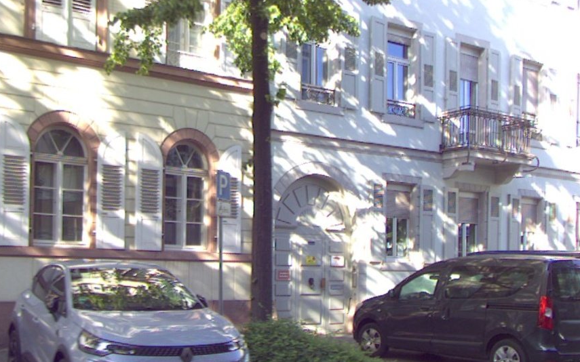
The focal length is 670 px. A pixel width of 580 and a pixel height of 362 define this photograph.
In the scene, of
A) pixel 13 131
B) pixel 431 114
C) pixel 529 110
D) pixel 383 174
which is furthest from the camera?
pixel 529 110

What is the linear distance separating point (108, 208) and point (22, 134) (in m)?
2.02

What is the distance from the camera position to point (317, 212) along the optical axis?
52.0 feet

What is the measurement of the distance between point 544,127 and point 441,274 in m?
11.4

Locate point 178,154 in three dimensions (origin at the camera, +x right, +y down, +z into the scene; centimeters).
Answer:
(-230, -53, 1364)

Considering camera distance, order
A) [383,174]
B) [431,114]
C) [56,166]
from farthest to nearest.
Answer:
[431,114] > [383,174] > [56,166]

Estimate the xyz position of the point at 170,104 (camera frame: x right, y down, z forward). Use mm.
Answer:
(-2407, -1477, 13379)

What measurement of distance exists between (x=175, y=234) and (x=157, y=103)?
257 centimetres

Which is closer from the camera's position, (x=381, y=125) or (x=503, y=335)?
(x=503, y=335)

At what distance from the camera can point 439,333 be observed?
35.7 ft

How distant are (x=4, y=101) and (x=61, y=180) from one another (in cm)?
194

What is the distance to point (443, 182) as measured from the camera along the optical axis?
59.6 feet

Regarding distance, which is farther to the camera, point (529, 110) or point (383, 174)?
point (529, 110)

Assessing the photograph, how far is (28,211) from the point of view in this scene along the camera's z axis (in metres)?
11.5

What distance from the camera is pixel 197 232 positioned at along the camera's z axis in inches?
550

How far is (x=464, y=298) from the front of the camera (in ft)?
34.9

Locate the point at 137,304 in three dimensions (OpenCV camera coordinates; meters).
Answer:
(-1.45, 1.12, 6.16)

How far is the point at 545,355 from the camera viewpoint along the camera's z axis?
9.64 m

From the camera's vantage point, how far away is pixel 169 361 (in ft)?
18.0

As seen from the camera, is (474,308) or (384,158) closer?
(474,308)

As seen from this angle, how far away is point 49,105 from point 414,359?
25.0 feet

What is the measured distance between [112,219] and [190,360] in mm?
7181

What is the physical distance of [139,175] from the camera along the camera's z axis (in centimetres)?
1276
